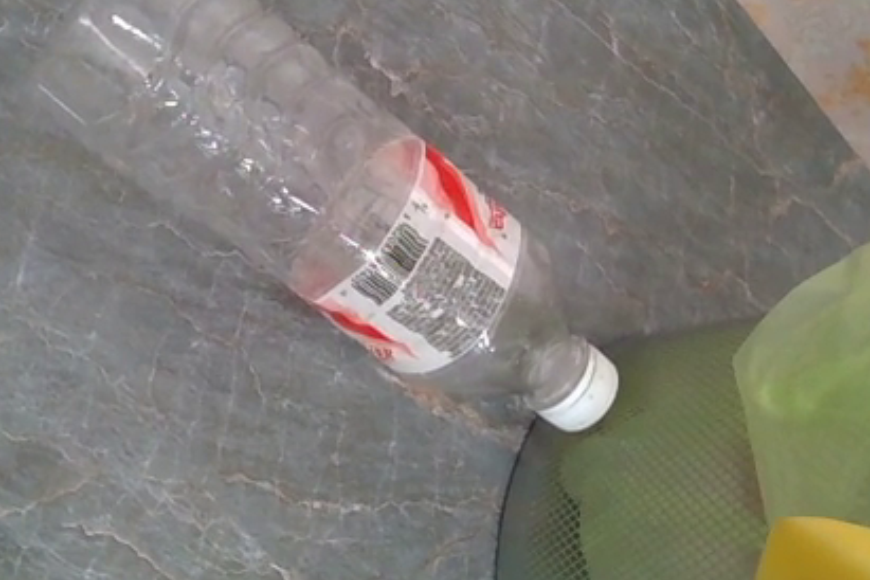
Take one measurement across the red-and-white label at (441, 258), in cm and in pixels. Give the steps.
True size ≈ 6.4 cm
Endpoints: (372, 355), (486, 196)
Size in the image = √((486 − 372)² + (355 − 196)²) = 196 px
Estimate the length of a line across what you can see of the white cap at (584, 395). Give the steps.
True size ≈ 3.0 cm
Endpoints: (559, 428), (611, 363)
Size in the image = √((611 − 559)² + (428 − 363)²) = 83 px
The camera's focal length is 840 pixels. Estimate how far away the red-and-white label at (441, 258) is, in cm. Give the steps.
Depth = focal length × true size / size in the image = 840 × 6.4 / 196 = 27.4 cm
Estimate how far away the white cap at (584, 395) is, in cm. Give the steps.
Depth = focal length × true size / size in the image = 840 × 3.0 / 83 = 30.4 cm
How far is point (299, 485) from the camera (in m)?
0.29
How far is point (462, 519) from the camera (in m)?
0.32
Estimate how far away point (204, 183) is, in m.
0.24
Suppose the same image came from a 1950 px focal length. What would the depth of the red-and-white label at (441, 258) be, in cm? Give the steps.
Depth = focal length × true size / size in the image = 1950 × 6.4 / 196 = 63.7 cm
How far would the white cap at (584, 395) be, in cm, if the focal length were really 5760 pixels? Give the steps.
Depth = focal length × true size / size in the image = 5760 × 3.0 / 83 = 208.2 cm
